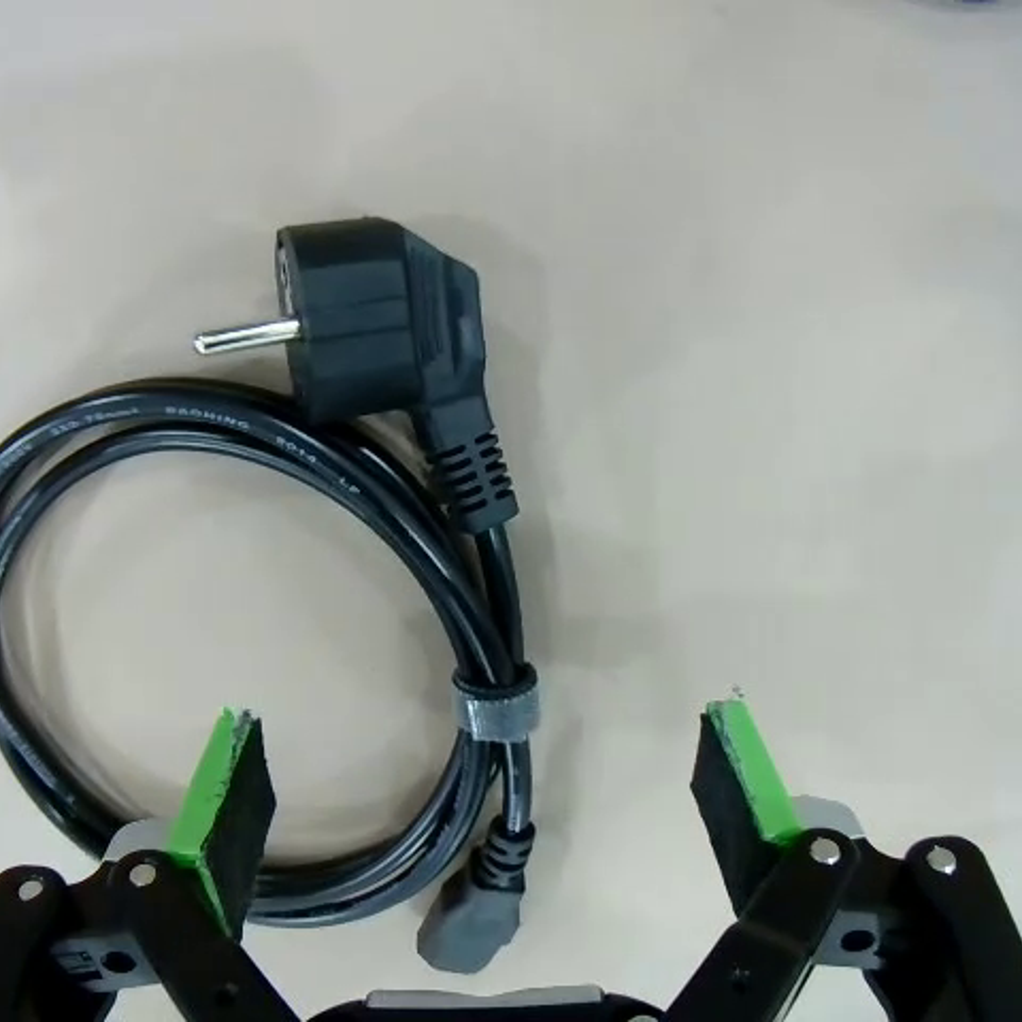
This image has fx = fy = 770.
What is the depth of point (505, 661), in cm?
16.0
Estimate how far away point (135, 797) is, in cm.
19.6
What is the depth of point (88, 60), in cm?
13.7
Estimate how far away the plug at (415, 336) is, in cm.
14.0
